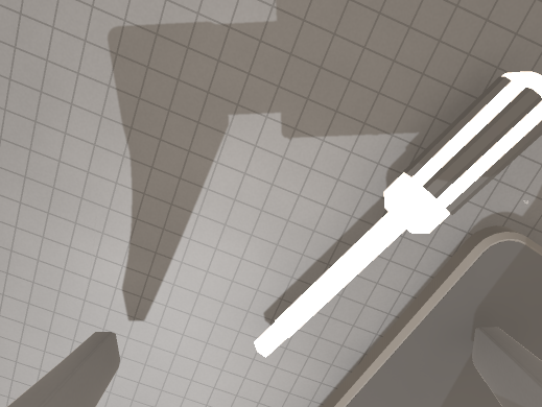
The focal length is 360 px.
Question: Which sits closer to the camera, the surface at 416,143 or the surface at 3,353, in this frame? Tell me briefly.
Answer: The surface at 416,143 sits closer.

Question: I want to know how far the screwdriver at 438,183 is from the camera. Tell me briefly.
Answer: I'd estimate 85 mm.

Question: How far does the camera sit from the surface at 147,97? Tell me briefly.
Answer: The surface at 147,97 sits about 98 mm away.

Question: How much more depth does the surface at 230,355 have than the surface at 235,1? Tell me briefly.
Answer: Roughly 29 mm farther from the camera.

